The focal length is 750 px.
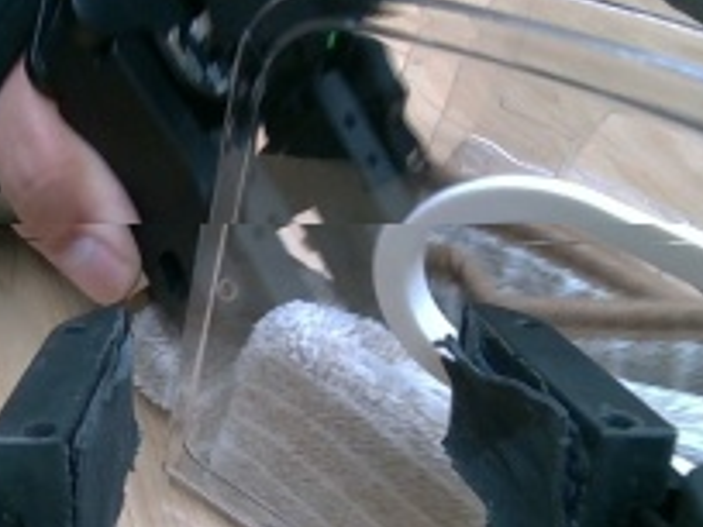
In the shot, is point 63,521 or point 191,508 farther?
point 191,508

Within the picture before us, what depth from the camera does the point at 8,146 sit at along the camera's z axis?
154mm

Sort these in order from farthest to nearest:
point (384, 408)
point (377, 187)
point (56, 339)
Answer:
point (377, 187)
point (384, 408)
point (56, 339)

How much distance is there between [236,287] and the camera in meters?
0.157

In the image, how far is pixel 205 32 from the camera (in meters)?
0.142

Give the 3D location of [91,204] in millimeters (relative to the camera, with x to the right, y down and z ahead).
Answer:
(-54, -12, 151)

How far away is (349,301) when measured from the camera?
16.1cm

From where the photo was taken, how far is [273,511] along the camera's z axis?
186 millimetres

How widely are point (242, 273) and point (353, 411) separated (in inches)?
1.48

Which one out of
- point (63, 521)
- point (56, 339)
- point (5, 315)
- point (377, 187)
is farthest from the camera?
point (5, 315)

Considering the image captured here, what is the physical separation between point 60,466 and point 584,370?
56 millimetres

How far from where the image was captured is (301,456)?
0.172 m

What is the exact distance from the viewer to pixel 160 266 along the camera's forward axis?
6.20 inches

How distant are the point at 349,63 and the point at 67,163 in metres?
0.067

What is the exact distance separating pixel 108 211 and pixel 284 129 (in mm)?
43

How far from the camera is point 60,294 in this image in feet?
0.763

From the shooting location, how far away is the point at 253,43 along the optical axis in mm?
141

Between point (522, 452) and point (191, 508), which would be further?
point (191, 508)

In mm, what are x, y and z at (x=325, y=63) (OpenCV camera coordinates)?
(-6, -44, 168)

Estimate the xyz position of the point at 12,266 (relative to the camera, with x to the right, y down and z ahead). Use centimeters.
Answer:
(-11.2, 0.1, 23.5)

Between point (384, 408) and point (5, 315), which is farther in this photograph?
point (5, 315)

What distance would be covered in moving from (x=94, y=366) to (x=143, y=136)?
0.247 ft

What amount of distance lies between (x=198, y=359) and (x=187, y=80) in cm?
6.3
